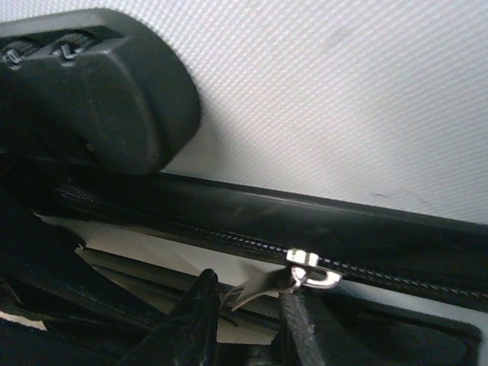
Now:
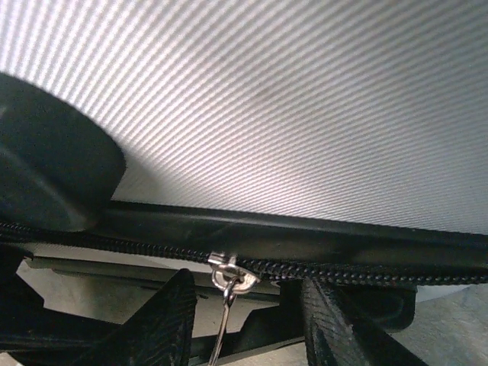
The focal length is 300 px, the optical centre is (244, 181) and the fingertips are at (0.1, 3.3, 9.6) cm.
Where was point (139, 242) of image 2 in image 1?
[186, 222]
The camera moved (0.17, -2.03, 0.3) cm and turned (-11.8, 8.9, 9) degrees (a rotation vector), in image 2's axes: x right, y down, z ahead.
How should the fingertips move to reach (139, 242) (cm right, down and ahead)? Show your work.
In image 1: (186, 222)
Lens distortion: small
Without the rotation = (186, 222) rotated by (11.8, -8.9, -9) degrees = (139, 173)
Shift in y = 173 - 242 = -69 px
Pixels from centre = 173 - 181 = -8 px
Depth = (focal length * move down - pixels from centre * move ahead) / shift = (300 * (-2.03) - (-8) * 0.3) / (-69) = (-609 - (-2.4)) / (-69) = -606.6 / (-69) = 8.8 cm
Right of the camera = (x - centre x) * depth / focal length = (139 - 244) * 8.8 / 300 = -3.1 cm
Down from the camera = (y - centre y) * depth / focal length = (242 - 181) * 8.8 / 300 = 1.8 cm
Offset = (right, down, depth) - fingertips = (-3.1, 1.8, 8.8) - (0.1, 3.3, 9.6) = (-3.2, -1.5, -0.8) cm
Between the fingers? maybe
